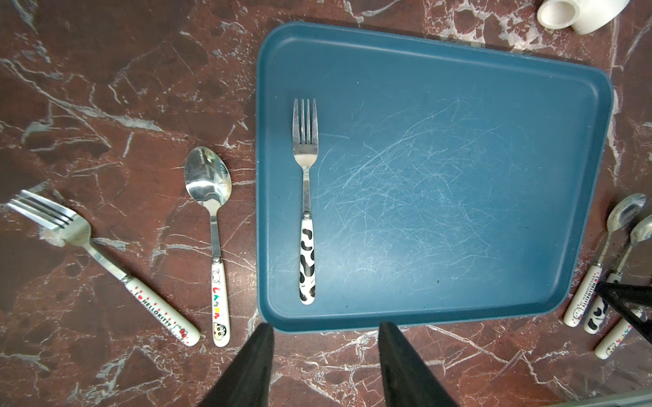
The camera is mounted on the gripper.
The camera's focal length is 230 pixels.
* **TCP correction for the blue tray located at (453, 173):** right 13.5 cm and up 0.5 cm
